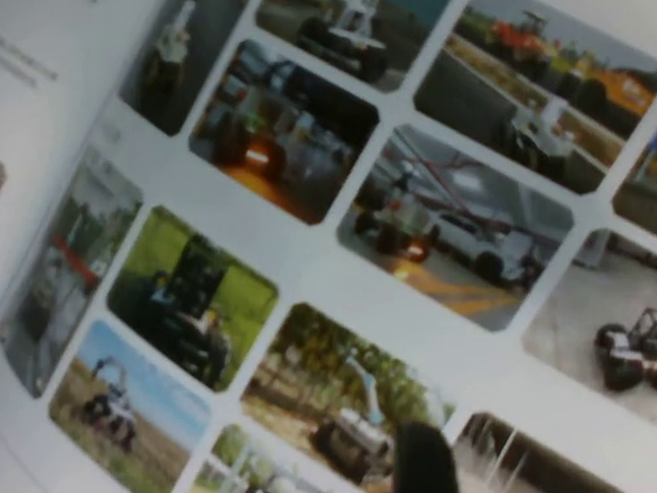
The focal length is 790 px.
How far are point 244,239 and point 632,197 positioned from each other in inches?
3.02

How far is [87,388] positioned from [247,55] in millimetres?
84

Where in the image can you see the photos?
[273,150]

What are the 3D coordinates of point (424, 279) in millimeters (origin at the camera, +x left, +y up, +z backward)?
(-19, -7, -158)

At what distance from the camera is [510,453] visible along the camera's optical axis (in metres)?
0.156

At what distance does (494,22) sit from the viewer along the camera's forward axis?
0.156 m

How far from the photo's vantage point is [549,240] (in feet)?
0.503

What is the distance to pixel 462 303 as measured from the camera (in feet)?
0.514

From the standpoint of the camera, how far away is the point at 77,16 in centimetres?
22.2

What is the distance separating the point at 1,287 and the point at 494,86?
0.519 feet

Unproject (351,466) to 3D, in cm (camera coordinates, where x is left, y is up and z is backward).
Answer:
(-0.5, -4.5, -16.2)

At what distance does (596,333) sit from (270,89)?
0.082 m

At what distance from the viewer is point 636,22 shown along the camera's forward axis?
0.151 meters

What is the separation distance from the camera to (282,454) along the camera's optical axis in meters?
0.165

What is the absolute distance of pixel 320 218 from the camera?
163 millimetres
